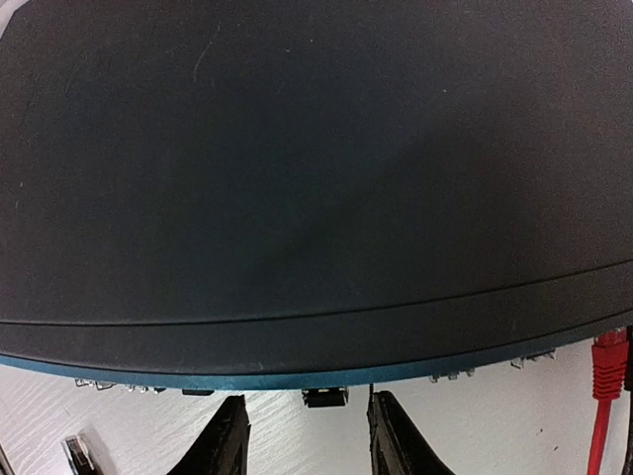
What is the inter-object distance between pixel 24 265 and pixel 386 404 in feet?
0.509

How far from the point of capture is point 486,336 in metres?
0.082

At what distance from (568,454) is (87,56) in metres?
0.305

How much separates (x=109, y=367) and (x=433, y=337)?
10.6 cm

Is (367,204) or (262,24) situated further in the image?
(262,24)

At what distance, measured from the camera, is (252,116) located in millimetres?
107

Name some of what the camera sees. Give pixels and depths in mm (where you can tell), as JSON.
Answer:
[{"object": "clear loose plug", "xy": [77, 450]}, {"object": "small black plug", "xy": [325, 398], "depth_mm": 94}]

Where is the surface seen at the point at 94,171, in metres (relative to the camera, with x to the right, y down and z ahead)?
(-0.086, -0.026, 0.115)

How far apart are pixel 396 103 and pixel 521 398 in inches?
4.97

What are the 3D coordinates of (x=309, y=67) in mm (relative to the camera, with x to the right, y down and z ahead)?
(0, -59, 107)

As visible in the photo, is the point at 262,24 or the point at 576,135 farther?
the point at 262,24

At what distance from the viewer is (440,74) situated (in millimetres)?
99

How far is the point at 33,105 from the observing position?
136mm

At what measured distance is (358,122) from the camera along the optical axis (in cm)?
10.0

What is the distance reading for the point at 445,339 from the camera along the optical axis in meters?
0.084

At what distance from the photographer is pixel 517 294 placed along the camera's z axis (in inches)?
3.25

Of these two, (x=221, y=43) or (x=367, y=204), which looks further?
(x=221, y=43)

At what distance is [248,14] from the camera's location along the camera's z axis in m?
0.118
